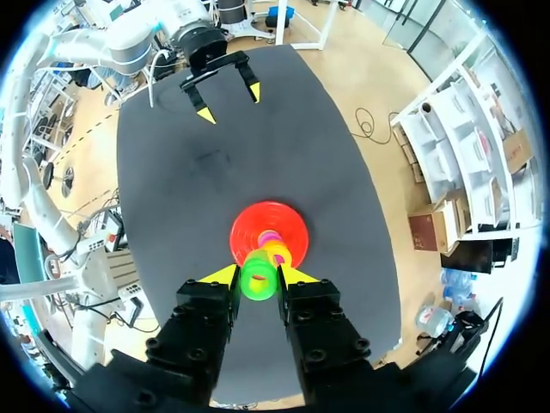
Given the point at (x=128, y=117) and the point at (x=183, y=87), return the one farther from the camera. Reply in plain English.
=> The farther one is the point at (x=128, y=117).
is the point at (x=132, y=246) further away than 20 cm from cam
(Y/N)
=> Y
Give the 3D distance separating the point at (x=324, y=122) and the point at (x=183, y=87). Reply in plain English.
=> About 36.0 cm.
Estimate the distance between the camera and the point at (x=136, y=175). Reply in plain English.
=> I'd say 41.3 cm.
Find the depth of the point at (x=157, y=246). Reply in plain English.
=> About 39.1 cm.
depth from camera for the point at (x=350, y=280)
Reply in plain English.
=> The point at (x=350, y=280) sits about 39.0 cm away.
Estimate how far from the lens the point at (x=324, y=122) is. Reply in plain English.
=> Maybe 44.2 cm.
